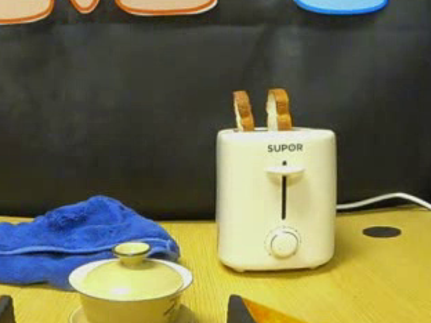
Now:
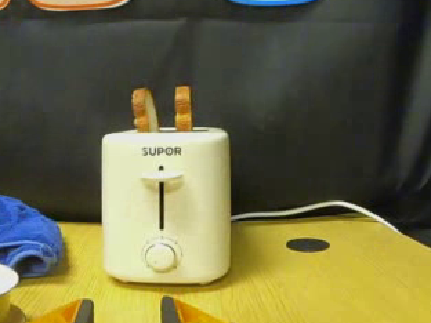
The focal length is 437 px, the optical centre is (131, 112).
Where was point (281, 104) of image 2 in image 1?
[351, 105]
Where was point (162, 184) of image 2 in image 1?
[285, 177]
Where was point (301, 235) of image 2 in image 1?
[374, 224]
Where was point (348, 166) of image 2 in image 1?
[406, 161]
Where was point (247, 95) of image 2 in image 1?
[322, 98]
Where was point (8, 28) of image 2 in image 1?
[94, 31]
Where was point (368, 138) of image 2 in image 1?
[423, 136]
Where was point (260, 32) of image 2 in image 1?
[331, 38]
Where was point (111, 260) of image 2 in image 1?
[230, 251]
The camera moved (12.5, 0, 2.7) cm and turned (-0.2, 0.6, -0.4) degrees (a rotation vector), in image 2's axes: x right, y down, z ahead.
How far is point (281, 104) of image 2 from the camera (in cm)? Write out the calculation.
Same point in image 1: (351, 105)
Lens distortion: too large to triangulate
Depth ≈ 61.3 cm
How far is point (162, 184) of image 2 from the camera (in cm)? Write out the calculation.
Same point in image 1: (285, 177)
Lens distortion: too large to triangulate
Depth ≈ 40.4 cm
